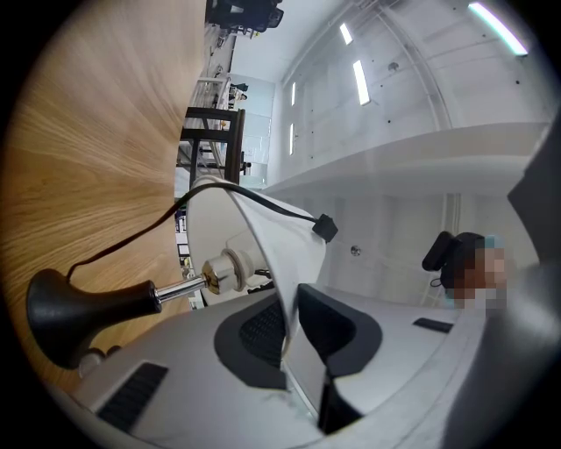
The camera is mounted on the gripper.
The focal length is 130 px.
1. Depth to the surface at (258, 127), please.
The distance from the camera to the surface at (258, 127) is 17.2 ft.
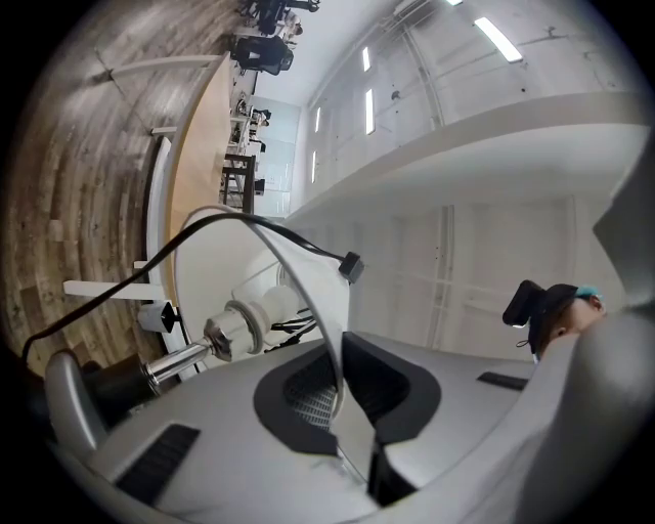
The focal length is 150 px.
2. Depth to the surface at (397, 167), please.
The distance from the camera to the surface at (397, 167) is 4.2 ft.
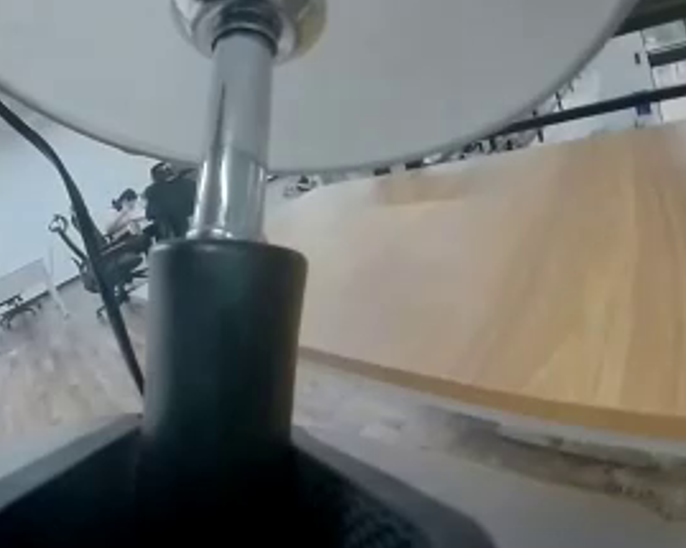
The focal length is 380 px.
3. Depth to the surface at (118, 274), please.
The distance from the camera to the surface at (118, 274) is 10.7 ft.
